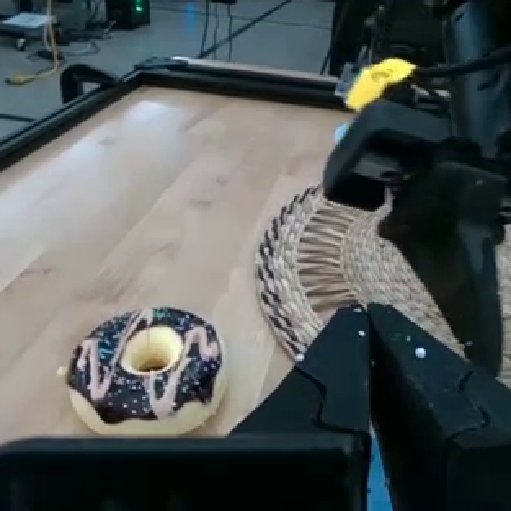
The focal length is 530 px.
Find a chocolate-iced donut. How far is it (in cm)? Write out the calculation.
Position in the image: (146, 368)
Endpoints: (67, 371), (224, 371)
Size in the image = 224 - 67 = 157 px
Physical size ≈ 7.8 cm
Depth = focal length × physical size / size in the image = 530 × 7.8 / 157 = 26.3 cm
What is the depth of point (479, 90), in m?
0.246
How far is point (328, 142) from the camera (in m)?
0.621
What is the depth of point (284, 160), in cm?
56.8
